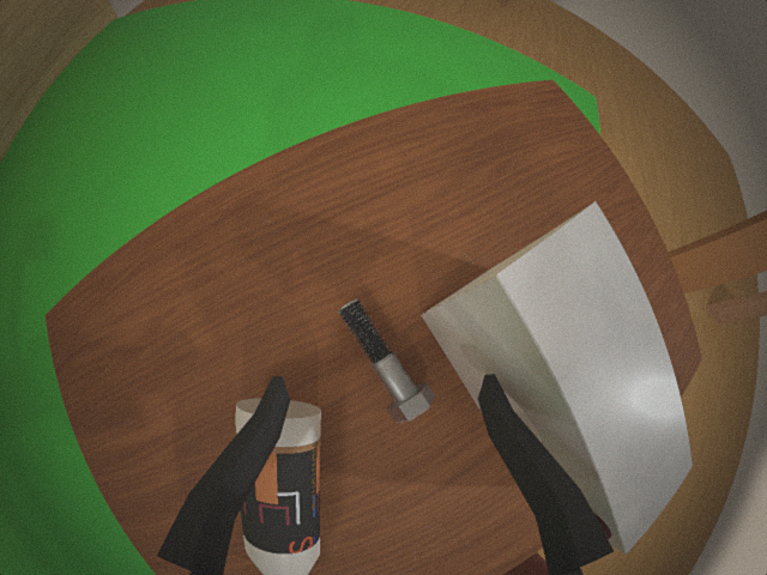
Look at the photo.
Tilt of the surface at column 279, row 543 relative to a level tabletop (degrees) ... 11
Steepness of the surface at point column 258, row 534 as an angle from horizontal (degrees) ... 19
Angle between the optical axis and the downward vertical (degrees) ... 12
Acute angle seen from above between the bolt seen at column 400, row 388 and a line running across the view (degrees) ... 57
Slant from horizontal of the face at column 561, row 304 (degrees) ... 0
